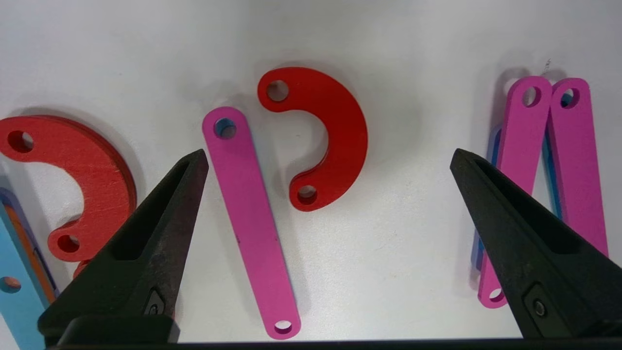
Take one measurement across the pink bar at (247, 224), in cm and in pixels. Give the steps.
Physical span: about 2.0 cm
Edge pixels: (233, 229), (273, 217)
Span in pixels = sqrt((273 - 233)^2 + (229 - 217)^2) = 42 px
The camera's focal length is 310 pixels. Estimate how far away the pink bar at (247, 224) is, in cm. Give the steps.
Distance = focal length * physical span / span in pixels = 310 * 2.0 / 42 = 14.8 cm
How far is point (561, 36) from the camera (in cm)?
15.0
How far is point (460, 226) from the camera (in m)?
0.18
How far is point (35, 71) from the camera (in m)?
0.13
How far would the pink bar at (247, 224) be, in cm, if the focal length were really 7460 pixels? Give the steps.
Distance = focal length * physical span / span in pixels = 7460 * 2.0 / 42 = 355.2 cm
